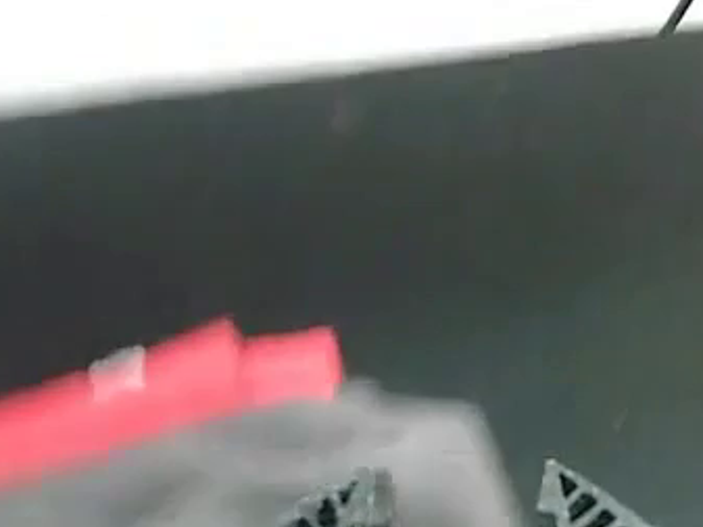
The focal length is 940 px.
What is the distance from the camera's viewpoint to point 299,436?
0.245 m

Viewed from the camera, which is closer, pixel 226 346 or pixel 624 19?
pixel 226 346

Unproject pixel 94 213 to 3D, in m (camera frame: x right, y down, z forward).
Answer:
(-0.072, -0.014, 0.279)

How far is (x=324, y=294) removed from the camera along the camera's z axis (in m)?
0.271

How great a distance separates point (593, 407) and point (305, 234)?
98 millimetres

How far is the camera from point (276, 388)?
253mm

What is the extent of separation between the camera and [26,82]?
0.304 meters

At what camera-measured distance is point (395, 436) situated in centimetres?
24.8

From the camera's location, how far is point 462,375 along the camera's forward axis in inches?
10.27

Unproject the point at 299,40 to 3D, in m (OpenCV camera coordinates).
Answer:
(-0.017, -0.075, 0.329)

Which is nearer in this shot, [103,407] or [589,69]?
[103,407]

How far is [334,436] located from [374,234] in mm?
68

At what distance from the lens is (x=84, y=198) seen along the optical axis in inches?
11.07

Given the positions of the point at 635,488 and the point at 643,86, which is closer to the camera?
the point at 635,488

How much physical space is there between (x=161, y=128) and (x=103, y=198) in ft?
0.105

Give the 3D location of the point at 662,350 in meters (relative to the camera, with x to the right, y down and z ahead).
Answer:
(0.092, 0.026, 0.273)

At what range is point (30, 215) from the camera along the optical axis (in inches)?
10.86

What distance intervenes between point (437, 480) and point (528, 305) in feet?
0.211

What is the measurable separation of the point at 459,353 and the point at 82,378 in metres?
0.101

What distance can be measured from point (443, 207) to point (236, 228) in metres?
0.064

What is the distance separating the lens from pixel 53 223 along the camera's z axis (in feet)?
0.902
